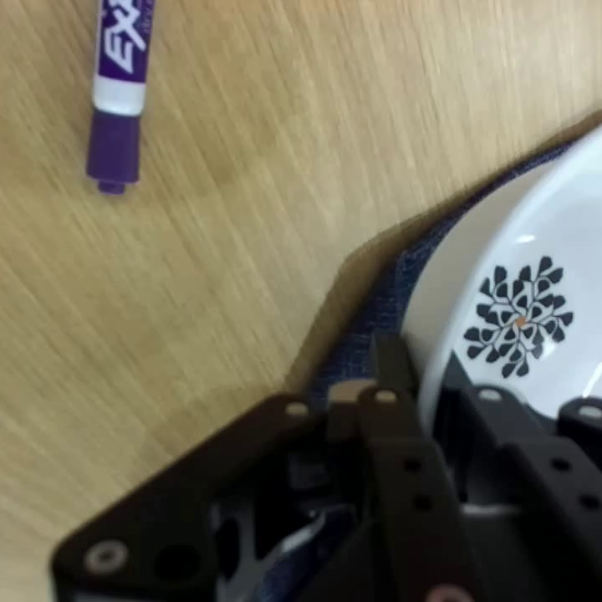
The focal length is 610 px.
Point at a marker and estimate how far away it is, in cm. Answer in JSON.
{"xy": [118, 145], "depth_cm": 21.1}
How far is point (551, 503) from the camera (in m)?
0.089
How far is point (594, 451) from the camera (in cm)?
11.6
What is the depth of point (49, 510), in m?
0.282
